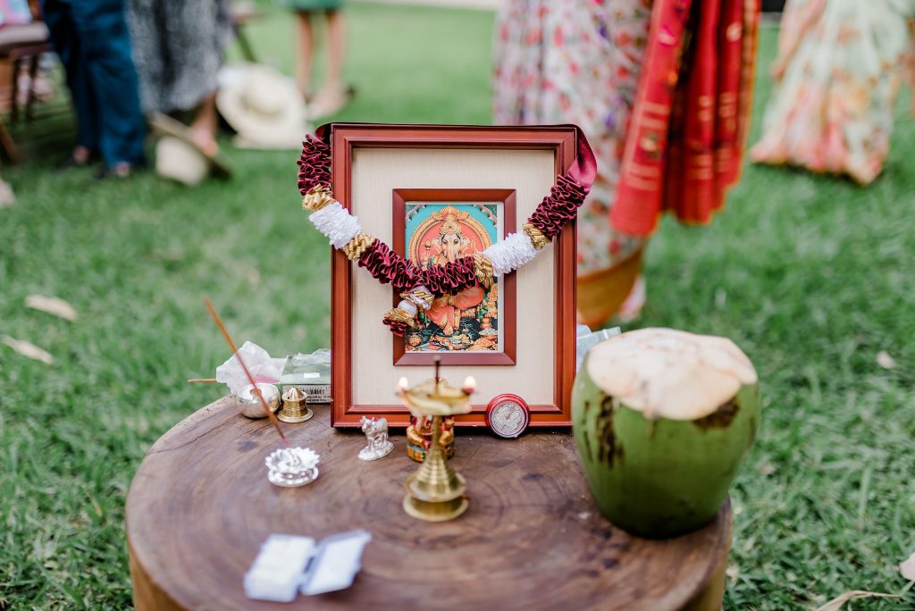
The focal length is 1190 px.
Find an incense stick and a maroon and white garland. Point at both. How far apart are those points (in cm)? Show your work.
Incense stick: pixel (245, 369), depth ≈ 107.4 cm
Maroon and white garland: pixel (449, 272), depth ≈ 107.5 cm
Gap across the image ≈ 20.3 cm
Depth gap = 107.5 - 107.4 = 0.1 cm
Total distance = √(gap across the image² + depth gap²) = √(20.3² + 0.1²) = 20.3 cm
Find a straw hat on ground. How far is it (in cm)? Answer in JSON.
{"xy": [262, 107], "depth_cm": 321.4}
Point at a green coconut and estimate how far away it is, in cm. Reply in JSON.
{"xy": [663, 427], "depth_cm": 90.0}
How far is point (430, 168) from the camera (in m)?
1.088
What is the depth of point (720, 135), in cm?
165.5
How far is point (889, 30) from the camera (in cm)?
255.2
